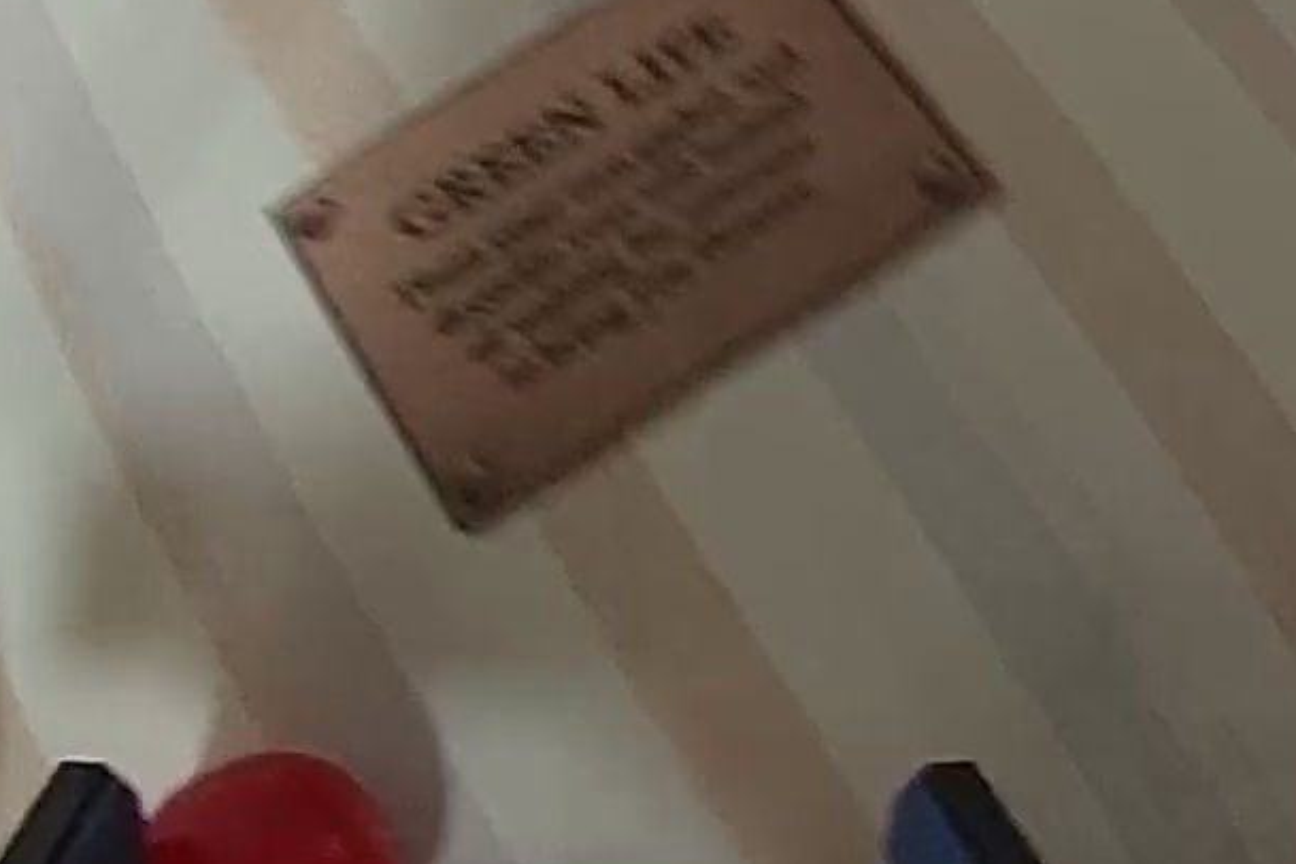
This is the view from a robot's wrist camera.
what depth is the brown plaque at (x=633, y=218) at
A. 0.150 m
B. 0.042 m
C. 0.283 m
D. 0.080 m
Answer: A. 0.150 m
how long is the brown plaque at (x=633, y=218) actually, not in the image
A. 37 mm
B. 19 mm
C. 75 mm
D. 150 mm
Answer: C. 75 mm
